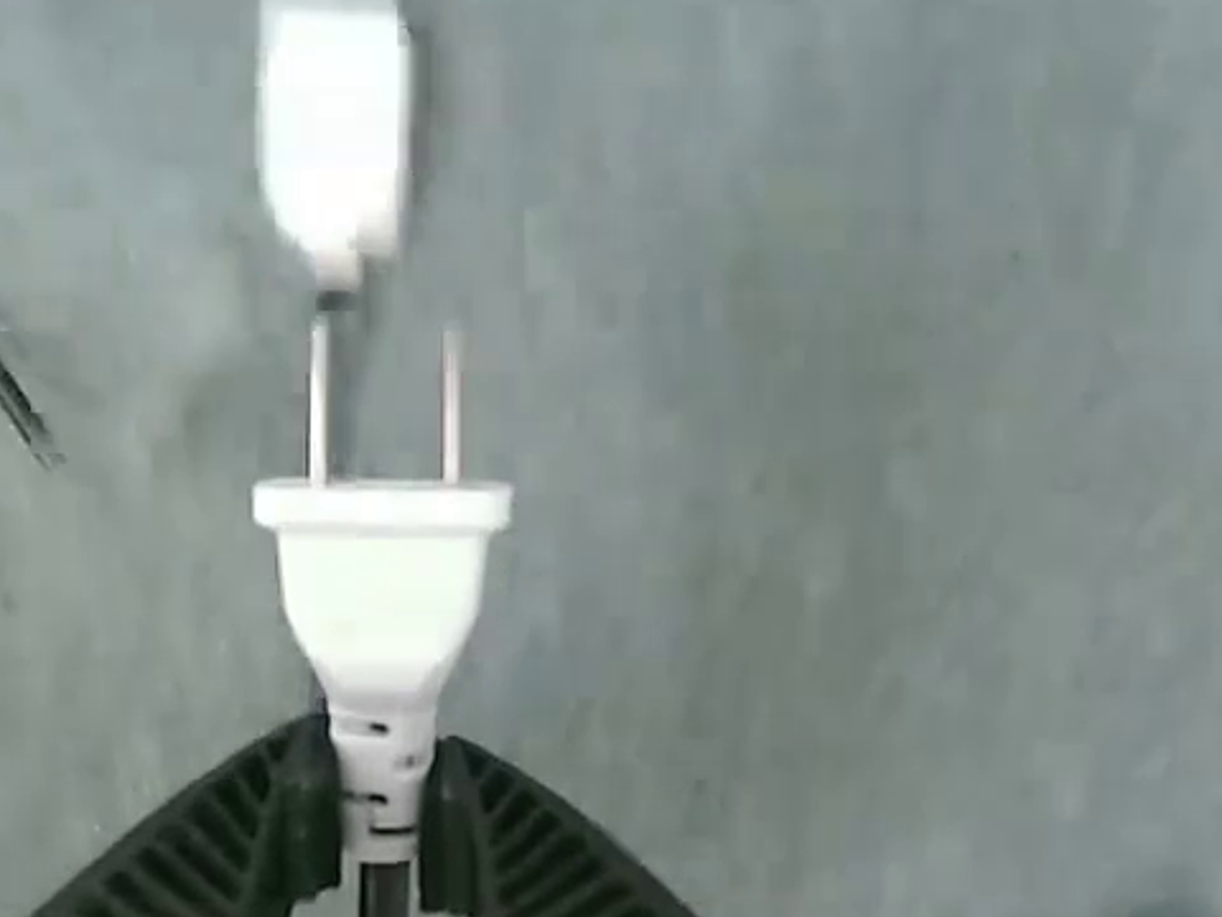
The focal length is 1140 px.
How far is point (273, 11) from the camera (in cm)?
25.8
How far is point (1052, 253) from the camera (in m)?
0.293
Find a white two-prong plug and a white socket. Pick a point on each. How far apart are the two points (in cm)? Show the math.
White two-prong plug: pixel (380, 571), depth ~ 11.3 cm
White socket: pixel (332, 105), depth ~ 24.5 cm
Offset in the image plane ~ 10.2 cm
Depth offset = 24.5 - 11.3 = 13.2 cm
Distance = sqrt(offset in the image plane**2 + depth offset**2) = sqrt(10.2**2 + 13.2**2) = 16.7 cm
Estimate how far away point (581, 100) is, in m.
0.271
